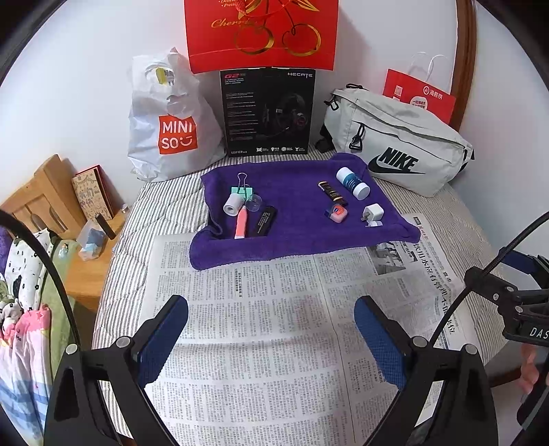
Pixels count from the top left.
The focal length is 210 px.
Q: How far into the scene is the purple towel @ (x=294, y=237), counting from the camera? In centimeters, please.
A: 30.4 cm
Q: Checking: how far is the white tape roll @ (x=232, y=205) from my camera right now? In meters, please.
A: 0.355 m
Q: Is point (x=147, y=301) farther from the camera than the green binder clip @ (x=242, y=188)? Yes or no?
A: No
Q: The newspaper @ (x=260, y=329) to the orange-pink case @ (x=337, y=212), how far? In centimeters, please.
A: 23.1 cm
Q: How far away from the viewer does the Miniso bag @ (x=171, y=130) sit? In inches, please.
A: 14.0 in
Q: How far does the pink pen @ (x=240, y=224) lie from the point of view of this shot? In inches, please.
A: 13.6 in
